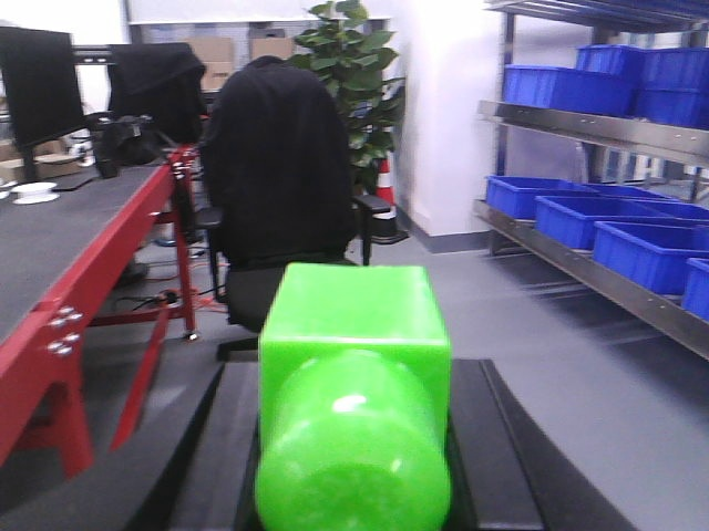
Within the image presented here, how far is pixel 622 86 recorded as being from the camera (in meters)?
2.351

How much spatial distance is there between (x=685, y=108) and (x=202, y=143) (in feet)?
6.026

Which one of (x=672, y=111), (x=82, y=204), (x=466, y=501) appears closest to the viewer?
(x=466, y=501)

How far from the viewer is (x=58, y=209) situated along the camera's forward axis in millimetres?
1460

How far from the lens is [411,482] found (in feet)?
0.246

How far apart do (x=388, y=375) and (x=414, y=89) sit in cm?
326.9

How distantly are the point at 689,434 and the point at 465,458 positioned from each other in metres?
2.025

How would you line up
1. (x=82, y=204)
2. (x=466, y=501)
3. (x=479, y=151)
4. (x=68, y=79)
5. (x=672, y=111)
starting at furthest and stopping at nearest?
(x=479, y=151) → (x=672, y=111) → (x=68, y=79) → (x=82, y=204) → (x=466, y=501)

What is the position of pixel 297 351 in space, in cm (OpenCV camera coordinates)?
(-0.8, 1.7, 8.7)

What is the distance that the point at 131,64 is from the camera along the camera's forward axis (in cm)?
225.7

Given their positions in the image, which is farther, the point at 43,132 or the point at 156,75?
the point at 156,75

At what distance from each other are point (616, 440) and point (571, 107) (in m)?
1.291

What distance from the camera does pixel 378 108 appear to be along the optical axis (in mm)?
3397

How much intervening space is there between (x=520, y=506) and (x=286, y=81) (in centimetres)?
204.6

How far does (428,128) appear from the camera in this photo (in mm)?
3020

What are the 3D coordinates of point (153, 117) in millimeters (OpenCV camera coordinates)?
(-836, -535, 2413)

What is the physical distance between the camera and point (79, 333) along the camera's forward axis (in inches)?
37.41

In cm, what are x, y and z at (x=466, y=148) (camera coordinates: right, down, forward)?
(65.2, -49.9, 300.0)

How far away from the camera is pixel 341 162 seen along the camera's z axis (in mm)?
2057

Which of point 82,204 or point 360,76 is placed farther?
point 360,76

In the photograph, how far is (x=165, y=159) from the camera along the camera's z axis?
80.70 inches

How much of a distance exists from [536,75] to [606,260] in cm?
82.3

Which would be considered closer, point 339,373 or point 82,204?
point 339,373
